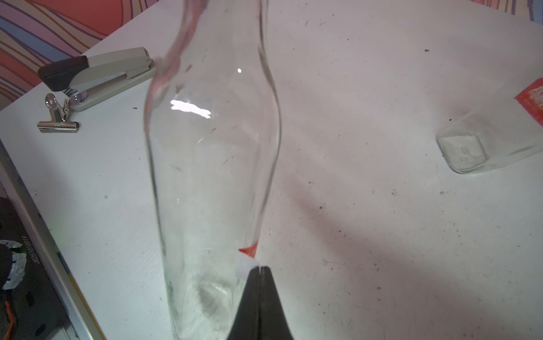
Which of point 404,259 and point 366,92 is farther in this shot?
point 366,92

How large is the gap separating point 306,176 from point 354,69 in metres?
0.19

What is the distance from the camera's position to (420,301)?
0.19 m

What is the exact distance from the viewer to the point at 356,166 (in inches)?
9.55

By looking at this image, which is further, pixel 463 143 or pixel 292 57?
pixel 292 57

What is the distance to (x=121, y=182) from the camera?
0.854 feet

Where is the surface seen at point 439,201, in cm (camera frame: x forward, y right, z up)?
(21.9, 20.5, -3.4)

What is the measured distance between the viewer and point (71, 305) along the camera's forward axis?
208mm

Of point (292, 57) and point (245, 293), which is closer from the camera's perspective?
point (245, 293)

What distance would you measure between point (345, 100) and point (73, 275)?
40.8cm

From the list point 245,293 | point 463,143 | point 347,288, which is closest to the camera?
point 245,293

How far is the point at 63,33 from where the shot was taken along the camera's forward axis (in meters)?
0.37

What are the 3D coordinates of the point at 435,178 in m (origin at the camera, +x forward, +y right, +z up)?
(0.229, 0.209, -0.010)

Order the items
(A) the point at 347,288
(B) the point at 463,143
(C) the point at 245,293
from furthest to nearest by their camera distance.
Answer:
1. (B) the point at 463,143
2. (A) the point at 347,288
3. (C) the point at 245,293

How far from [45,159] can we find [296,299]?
0.40 metres

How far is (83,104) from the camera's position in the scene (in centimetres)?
31.0

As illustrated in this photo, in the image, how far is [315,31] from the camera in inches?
13.54

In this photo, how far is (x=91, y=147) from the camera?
0.29 m

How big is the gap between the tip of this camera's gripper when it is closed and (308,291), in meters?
0.13

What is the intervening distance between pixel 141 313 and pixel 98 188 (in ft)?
0.53

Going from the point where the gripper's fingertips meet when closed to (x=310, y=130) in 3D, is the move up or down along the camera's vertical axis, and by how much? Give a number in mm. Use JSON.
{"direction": "up", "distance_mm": 102}

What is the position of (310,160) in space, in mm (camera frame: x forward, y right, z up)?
(250, 64, 11)

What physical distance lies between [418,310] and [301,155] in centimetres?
18.8

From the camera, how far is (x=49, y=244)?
0.24 m

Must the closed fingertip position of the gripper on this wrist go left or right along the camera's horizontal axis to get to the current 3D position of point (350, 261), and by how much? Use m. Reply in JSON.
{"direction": "right", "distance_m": 0.094}

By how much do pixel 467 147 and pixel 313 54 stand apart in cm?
24.7

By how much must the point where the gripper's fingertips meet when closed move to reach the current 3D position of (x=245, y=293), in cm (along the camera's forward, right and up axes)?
(-1.9, -0.7, 0.5)
